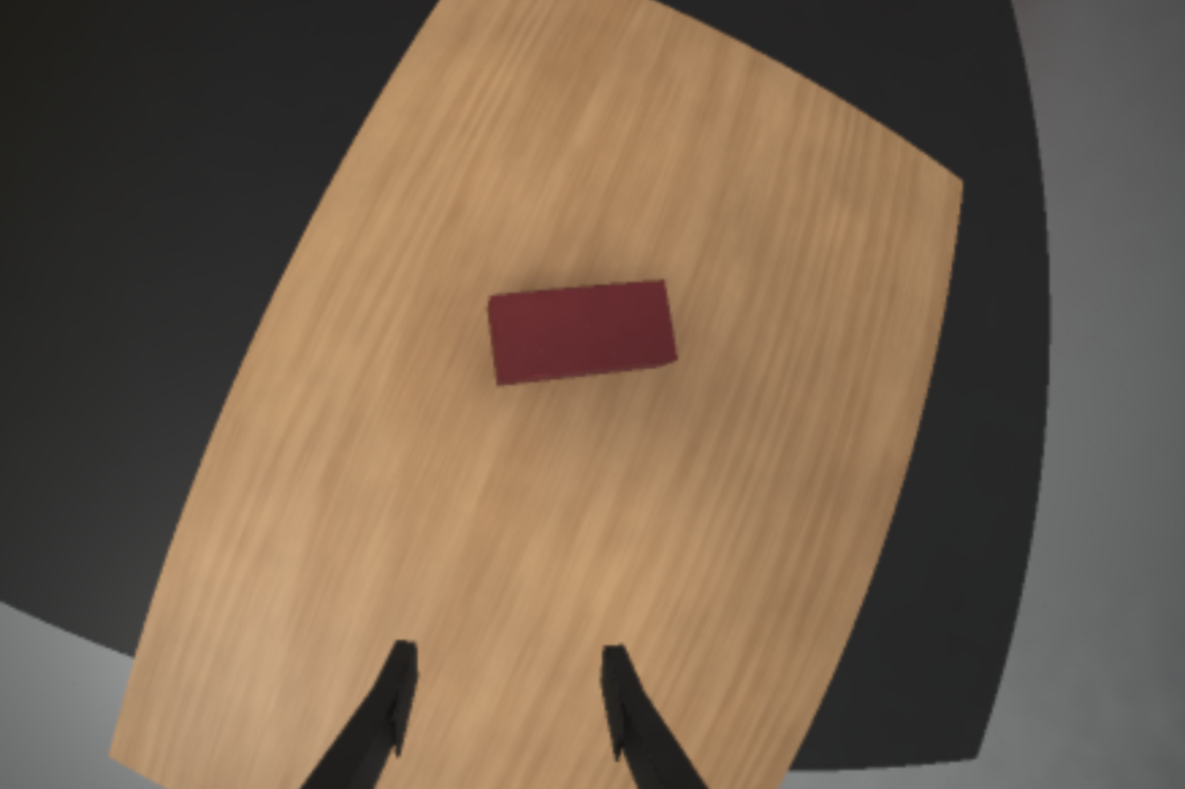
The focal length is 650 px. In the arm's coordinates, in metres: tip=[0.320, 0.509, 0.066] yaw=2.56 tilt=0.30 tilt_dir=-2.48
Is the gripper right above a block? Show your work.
Block: pixel (581, 332)
Spot straight below the gripper: (482, 573)
Gap right in the picture ≈ 0.041 m
Gap up in the picture ≈ 0.113 m
Picture right, in the arm's axes = (cos(yaw), sin(yaw)) = (cos(2.56), sin(2.56)) = (-0.836, 0.549)
Picture up, in the arm's axes = (-sin(yaw), cos(yaw)) = (-0.549, -0.836)
Move = gap right · picture right + gap up · picture up = 0.041 · (-0.836, 0.549) + 0.113 · (-0.549, -0.836) = (-0.096, -0.072) m
Goal = tip + move = (0.320, 0.509) + (-0.096, -0.072) = (0.224, 0.437) m
Distance to move = √((-0.096)² + (-0.072)²) = 0.120 m
Lined up (within 0.02 m)? 0.120 ≥ 0.02, so no
